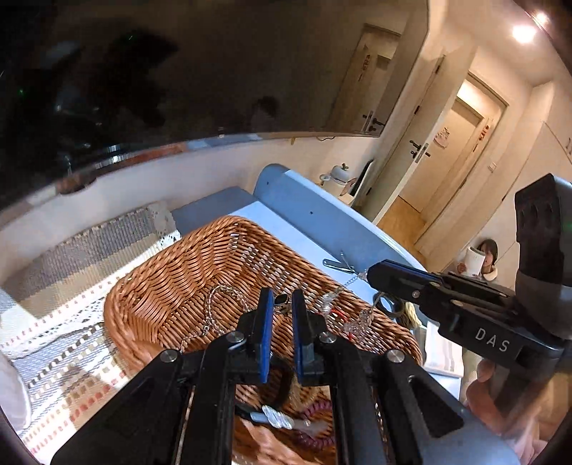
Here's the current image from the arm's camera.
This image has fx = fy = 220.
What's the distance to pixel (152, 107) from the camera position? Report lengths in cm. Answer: 9.1 centimeters
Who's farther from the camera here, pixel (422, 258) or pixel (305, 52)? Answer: pixel (422, 258)
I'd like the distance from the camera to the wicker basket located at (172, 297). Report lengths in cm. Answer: 19.3 centimeters
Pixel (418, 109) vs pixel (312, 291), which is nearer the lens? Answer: pixel (312, 291)
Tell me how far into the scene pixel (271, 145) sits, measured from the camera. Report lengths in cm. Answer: 41.2 centimeters
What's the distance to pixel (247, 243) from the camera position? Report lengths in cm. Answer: 25.4 centimeters
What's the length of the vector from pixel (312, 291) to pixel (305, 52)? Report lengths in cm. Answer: 24.9 centimeters
